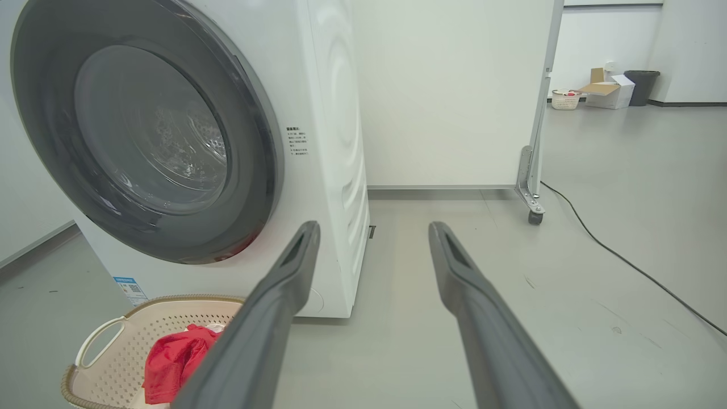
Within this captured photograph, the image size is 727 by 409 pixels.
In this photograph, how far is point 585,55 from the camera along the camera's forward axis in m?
2.442

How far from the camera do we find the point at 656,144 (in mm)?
1578

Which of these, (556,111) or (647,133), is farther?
(556,111)

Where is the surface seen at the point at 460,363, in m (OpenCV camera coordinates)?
(0.209, 0.290, 0.579)

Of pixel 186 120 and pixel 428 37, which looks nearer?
pixel 186 120

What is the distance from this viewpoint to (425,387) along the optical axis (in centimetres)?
54.3

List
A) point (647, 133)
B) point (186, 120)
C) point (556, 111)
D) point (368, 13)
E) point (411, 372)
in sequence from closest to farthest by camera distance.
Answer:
1. point (186, 120)
2. point (411, 372)
3. point (368, 13)
4. point (647, 133)
5. point (556, 111)

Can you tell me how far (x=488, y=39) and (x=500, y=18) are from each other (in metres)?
0.062

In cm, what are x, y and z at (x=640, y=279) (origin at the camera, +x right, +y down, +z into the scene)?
(75.9, 14.4, 71.4)

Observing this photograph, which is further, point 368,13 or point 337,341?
point 368,13

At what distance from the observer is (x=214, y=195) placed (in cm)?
54.4

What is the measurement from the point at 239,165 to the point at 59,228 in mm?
1324

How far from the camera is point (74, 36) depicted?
1.262ft

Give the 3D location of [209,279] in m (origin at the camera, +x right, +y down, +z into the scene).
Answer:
(-0.357, 0.122, 0.644)

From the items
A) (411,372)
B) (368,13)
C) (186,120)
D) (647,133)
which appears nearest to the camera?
(186,120)

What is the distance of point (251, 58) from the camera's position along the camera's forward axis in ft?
1.320

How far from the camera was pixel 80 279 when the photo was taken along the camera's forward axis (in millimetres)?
930

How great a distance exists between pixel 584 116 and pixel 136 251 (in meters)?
3.127

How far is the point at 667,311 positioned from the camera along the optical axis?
2.035ft

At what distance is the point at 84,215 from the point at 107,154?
0.157 metres

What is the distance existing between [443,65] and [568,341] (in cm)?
86.9

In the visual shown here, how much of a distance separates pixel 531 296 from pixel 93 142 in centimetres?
104.9

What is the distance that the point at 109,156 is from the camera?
1.769 feet
